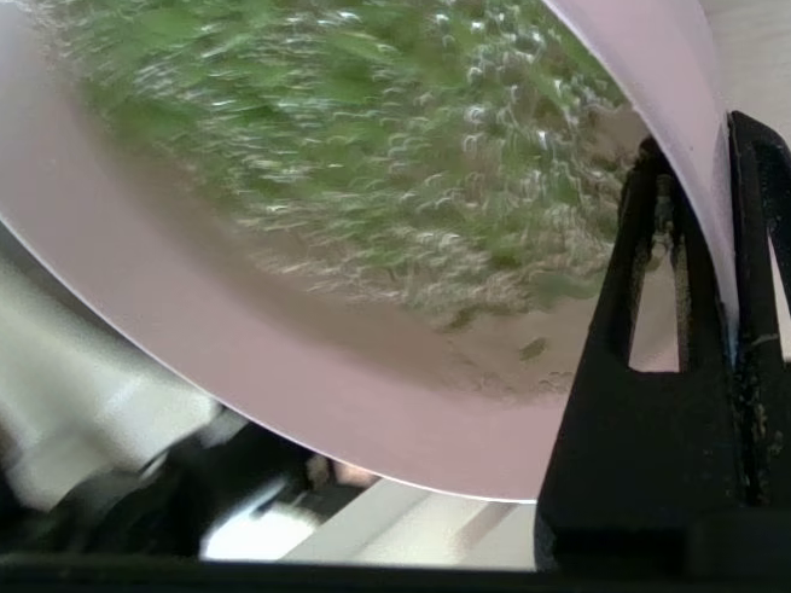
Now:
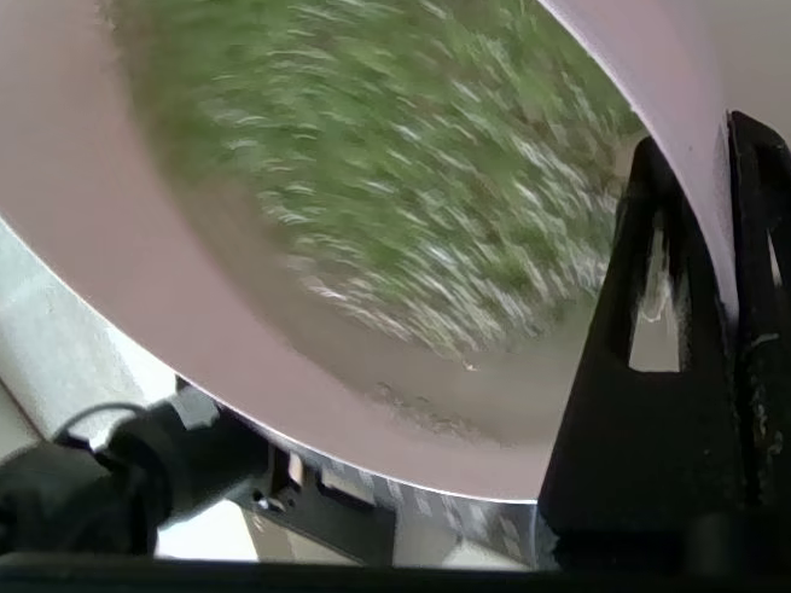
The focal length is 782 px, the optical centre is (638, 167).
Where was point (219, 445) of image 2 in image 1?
[239, 459]
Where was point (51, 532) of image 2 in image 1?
[105, 532]
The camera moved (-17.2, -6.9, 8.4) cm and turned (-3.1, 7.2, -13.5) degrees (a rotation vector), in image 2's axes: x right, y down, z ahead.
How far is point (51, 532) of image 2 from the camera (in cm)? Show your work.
Match in image 1: (105, 532)
Lens distortion: too large to triangulate
Depth by eye ≈ 41.5 cm
